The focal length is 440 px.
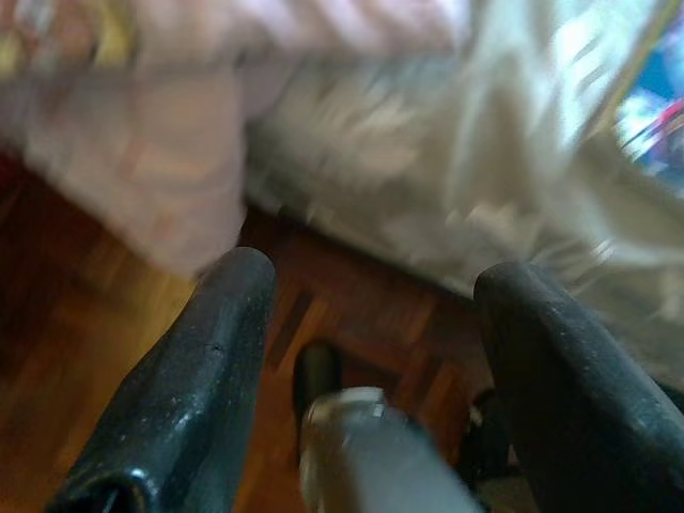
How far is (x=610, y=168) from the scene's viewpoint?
24.3cm

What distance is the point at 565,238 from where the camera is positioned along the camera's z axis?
0.263 metres

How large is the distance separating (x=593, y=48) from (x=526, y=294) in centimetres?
23.2

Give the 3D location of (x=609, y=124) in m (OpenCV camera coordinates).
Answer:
(0.150, -0.074, 0.239)

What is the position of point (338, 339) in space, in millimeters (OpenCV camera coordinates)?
(-6, 126, 655)

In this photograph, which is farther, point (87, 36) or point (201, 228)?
point (201, 228)

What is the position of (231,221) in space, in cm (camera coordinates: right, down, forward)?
(-7.9, -2.4, 30.6)

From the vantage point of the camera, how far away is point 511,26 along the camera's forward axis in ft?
0.793

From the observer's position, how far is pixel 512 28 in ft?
0.793

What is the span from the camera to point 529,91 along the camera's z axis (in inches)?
9.47

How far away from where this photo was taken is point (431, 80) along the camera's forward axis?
242mm

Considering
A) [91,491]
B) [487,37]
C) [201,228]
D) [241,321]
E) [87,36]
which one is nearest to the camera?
[91,491]

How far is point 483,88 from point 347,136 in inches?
3.24

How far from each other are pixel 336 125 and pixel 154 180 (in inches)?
4.54

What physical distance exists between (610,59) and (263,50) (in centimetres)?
19.6

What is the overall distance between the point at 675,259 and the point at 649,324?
0.070m

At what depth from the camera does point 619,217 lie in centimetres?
25.1

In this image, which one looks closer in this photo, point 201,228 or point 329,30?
point 329,30

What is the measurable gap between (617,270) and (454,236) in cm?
10.3

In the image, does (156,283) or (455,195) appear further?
(156,283)

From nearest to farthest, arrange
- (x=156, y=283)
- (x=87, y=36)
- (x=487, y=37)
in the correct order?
(x=87, y=36)
(x=487, y=37)
(x=156, y=283)

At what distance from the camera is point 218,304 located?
2.90 inches

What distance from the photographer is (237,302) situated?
0.248 feet
